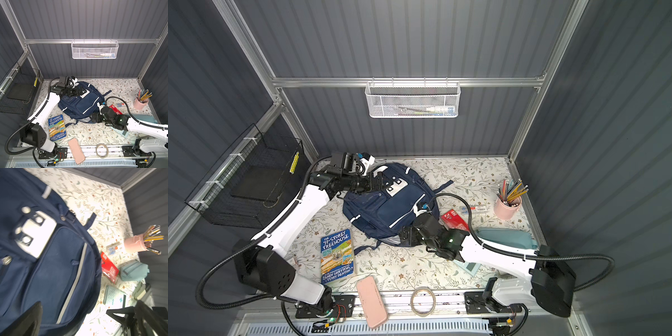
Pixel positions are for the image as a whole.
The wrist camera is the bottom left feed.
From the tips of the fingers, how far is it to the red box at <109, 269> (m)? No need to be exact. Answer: approximately 0.39 metres
